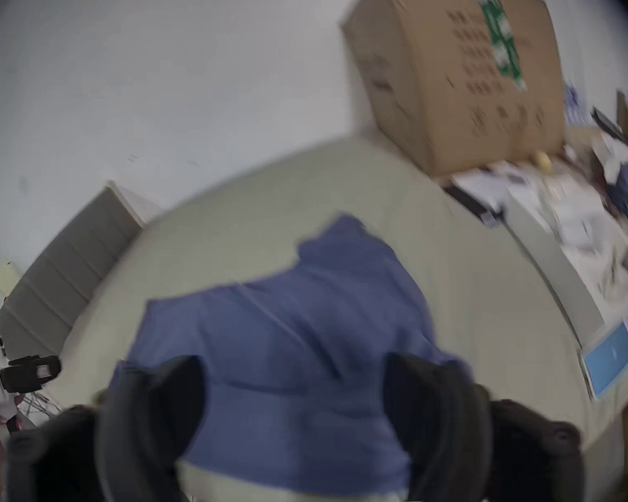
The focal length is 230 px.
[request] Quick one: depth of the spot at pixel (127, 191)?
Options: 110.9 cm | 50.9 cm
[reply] 110.9 cm
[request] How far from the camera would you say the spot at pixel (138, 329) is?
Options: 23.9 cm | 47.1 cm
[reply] 47.1 cm
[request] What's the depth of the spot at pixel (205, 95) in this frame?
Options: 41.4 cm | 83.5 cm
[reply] 83.5 cm
